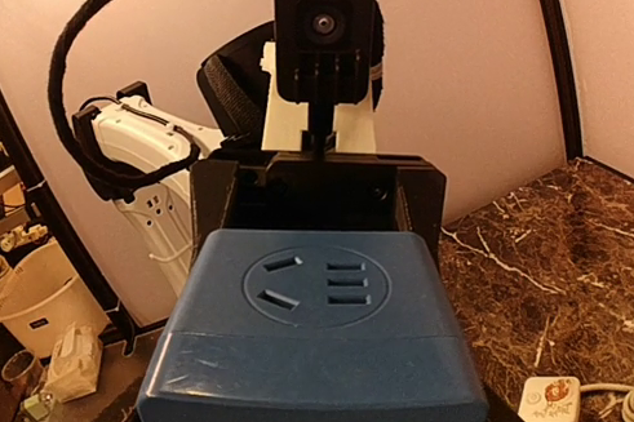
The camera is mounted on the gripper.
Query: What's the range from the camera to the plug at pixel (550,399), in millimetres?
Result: approximately 328 mm
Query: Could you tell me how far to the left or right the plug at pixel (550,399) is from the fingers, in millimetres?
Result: right by 224 mm
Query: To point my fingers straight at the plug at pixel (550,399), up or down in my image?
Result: down
